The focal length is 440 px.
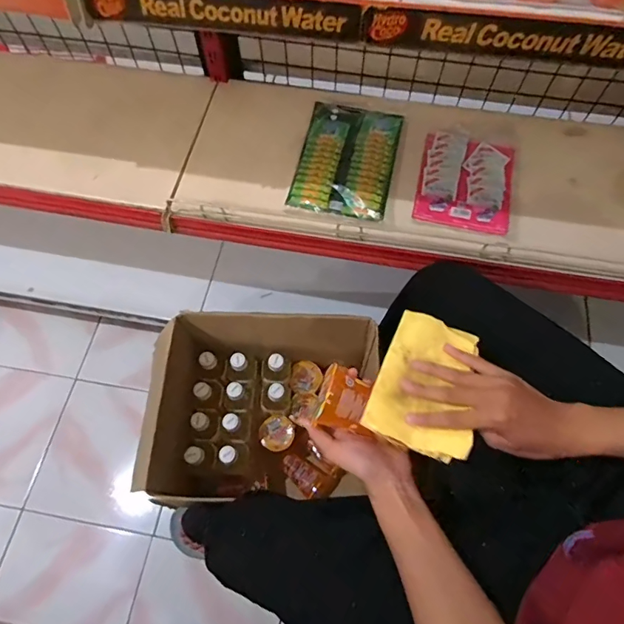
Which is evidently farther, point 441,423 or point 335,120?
point 335,120

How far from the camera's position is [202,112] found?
90.7 cm

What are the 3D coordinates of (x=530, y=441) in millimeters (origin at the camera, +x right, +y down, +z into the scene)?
(206, 123, 412)

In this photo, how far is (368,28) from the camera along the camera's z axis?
444mm

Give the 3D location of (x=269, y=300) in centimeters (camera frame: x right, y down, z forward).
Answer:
(-10.0, -2.7, 102.8)

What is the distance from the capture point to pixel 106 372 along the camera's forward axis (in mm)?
1080

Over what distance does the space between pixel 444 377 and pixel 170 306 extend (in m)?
0.739

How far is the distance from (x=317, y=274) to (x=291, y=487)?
19.22 inches

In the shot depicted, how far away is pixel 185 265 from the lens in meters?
1.039

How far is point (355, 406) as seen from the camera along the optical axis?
0.449 metres

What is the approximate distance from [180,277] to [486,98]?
0.775m

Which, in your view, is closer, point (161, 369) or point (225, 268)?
point (161, 369)

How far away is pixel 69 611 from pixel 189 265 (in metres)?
0.751

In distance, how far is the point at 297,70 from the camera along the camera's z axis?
91.0cm

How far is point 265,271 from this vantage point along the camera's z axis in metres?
1.044

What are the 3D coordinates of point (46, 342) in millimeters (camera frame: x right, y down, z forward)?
(-682, 79, 1122)

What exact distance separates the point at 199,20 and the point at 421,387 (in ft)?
1.494

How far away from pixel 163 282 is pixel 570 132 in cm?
90.3

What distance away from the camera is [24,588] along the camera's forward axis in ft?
2.832

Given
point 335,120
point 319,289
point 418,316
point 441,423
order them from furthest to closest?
point 319,289, point 335,120, point 418,316, point 441,423

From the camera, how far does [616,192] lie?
0.771 m

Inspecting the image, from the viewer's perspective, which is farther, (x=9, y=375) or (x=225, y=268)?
(x=9, y=375)

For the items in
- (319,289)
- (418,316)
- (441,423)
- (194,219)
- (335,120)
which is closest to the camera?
(441,423)
